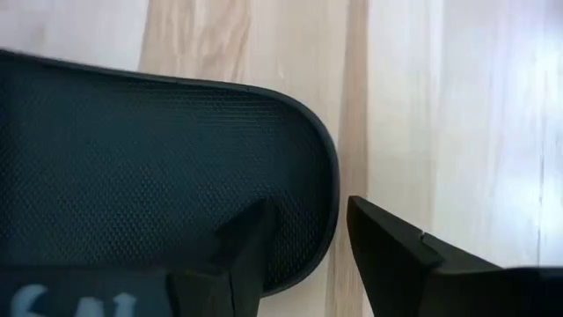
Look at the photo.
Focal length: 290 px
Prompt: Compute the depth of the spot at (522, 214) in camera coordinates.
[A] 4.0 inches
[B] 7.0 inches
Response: A

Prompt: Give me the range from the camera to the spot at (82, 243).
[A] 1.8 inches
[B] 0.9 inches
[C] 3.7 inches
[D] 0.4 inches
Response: C

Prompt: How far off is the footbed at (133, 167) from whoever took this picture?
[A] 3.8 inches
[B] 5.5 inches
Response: A

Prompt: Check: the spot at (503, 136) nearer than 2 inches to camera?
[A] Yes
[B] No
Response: B

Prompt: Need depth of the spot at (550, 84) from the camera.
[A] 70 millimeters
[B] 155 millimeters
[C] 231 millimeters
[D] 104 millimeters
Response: D

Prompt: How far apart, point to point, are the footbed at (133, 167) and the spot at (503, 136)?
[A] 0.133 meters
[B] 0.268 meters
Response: A

